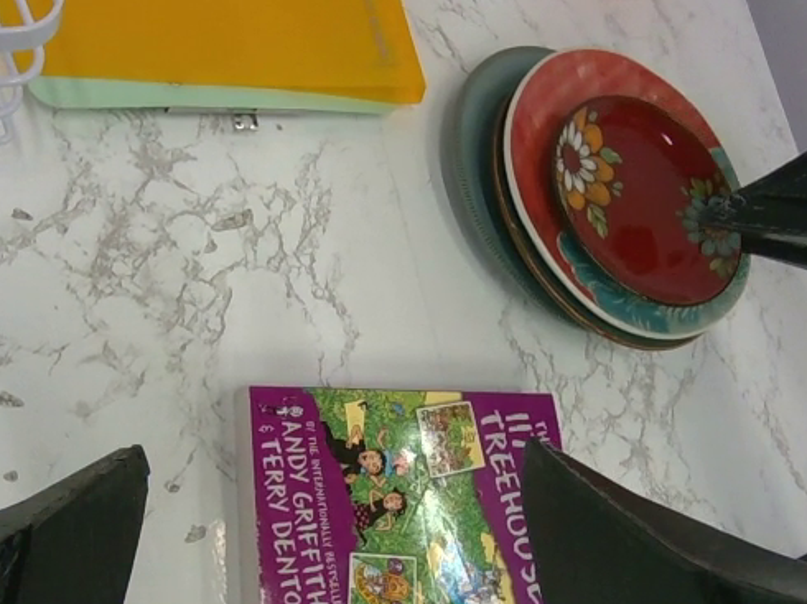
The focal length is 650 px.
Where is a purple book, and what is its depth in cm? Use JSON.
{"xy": [382, 501], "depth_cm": 32.9}
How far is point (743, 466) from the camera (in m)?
0.506
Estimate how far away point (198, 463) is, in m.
0.317
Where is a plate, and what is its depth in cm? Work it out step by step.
Pixel: (634, 176)
Opposite edges: (570, 115), (726, 285)
Size in the image = sqrt((726 - 570)**2 + (285 - 115)**2) = 231 px
Actual size ~ 15.9 cm
Distance from the camera = focal length * actual size / size in the image = 650 * 15.9 / 231 = 44.7 cm
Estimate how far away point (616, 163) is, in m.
0.445
